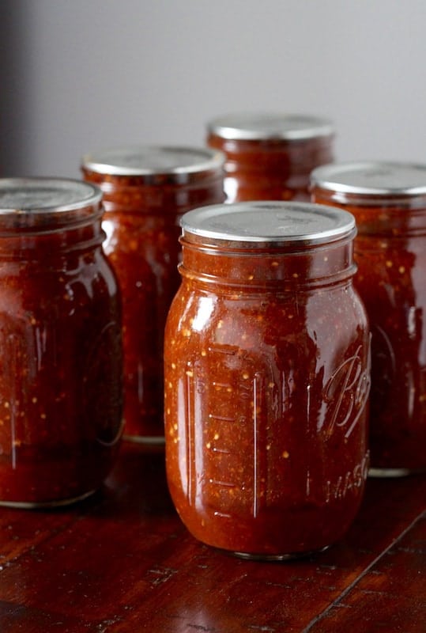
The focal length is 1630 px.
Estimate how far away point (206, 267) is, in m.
0.622
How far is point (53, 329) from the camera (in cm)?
66.2
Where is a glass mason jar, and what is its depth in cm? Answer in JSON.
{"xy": [265, 379], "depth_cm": 61.4}
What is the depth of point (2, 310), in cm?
65.8
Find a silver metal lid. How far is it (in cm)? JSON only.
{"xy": [269, 221], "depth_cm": 63.4}
